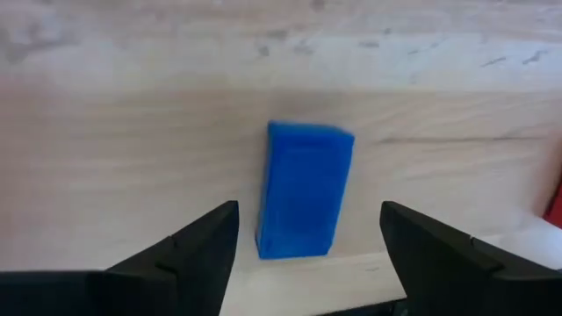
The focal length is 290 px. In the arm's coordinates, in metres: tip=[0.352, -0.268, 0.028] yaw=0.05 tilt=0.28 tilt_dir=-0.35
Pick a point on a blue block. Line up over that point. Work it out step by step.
Blue block: at (305, 202)
Spot straight below the gripper: (298, 190)
Offset right in the picture ≈ 0.004 m
Offset up in the picture ≈ -0.007 m
Picture right, in the arm's axes = (cos(yaw), sin(yaw)) = (cos(0.05), sin(0.05)) = (0.999, 0.050)
Picture up, in the arm's axes = (-sin(yaw), cos(yaw)) = (-0.050, 0.999)
Move = offset right × picture right + offset up × picture up = 0.004 × (0.999, 0.050) + (-0.007) × (-0.050, 0.999) = (0.004, -0.007) m
New position = tip + move = (0.352, -0.268) + (0.004, -0.007) = (0.356, -0.275) m
Length of the move = √(0.004² + (-0.007)²) = 0.008 m
Already lined up (within 0.02 m)? 0.008 < 0.02, so yes
